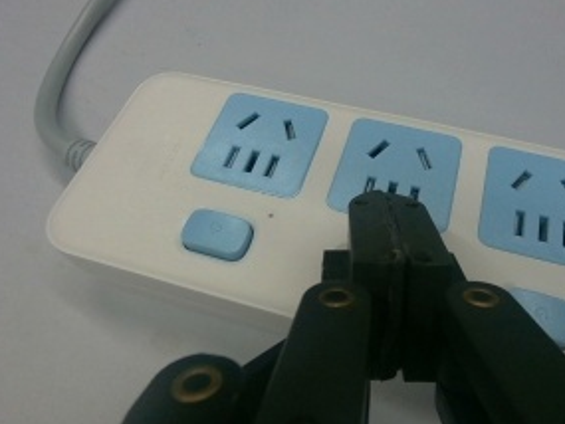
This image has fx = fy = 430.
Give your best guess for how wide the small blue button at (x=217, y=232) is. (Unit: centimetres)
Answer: I'd say 1.2 centimetres.
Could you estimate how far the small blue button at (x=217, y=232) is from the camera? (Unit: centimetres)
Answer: 11.5 centimetres or so.
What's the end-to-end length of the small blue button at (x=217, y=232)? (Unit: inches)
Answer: around 0.7 inches
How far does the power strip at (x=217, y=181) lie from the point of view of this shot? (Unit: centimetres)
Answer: The power strip at (x=217, y=181) sits about 12.5 centimetres away.
